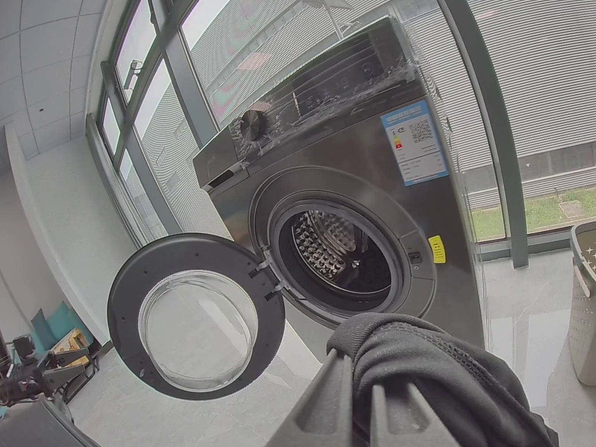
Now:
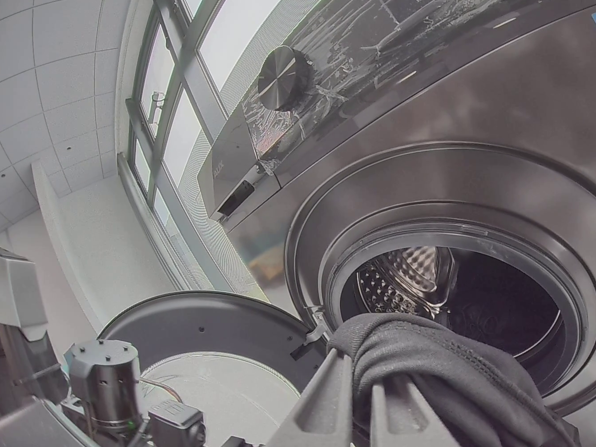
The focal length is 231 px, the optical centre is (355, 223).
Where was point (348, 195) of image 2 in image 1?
[281, 183]
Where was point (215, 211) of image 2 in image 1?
[205, 184]
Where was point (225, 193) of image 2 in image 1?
[215, 174]
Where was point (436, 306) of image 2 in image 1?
[356, 262]
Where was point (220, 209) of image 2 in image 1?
[210, 183]
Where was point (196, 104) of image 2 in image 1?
[176, 80]
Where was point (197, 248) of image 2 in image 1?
[163, 212]
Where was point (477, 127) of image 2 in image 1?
[330, 162]
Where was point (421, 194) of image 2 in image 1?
[312, 187]
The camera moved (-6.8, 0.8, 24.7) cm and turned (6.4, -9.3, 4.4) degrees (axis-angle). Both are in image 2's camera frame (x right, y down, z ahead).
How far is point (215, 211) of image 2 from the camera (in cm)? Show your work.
Match in image 1: (205, 184)
Lens distortion: too large to triangulate
Estimated depth ≈ 34.7 cm
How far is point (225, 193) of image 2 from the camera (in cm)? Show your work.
Match in image 1: (215, 174)
Lens distortion: too large to triangulate
Estimated depth ≈ 30.9 cm
